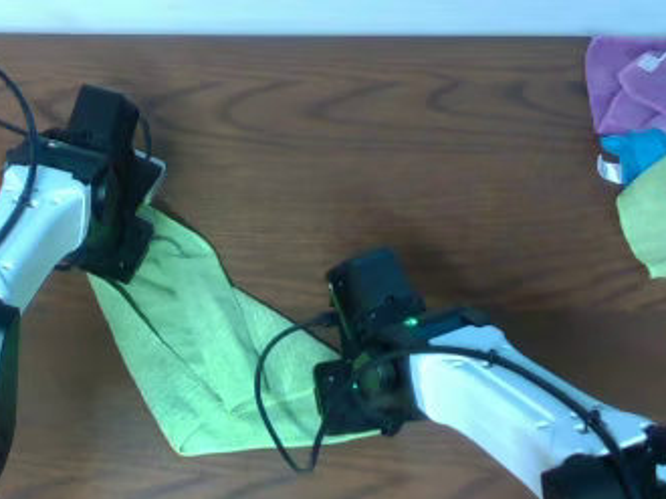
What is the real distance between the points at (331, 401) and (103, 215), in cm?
26.6
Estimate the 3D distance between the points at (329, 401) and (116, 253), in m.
0.25
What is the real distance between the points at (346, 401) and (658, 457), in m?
0.36
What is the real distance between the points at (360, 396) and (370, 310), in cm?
10.4
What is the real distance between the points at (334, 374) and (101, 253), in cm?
24.2
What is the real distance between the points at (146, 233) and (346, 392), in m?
0.24
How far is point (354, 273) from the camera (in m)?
0.74
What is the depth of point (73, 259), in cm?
88.6
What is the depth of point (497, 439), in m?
0.56
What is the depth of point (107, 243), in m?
0.84
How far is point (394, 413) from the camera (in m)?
0.79
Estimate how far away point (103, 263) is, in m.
0.88
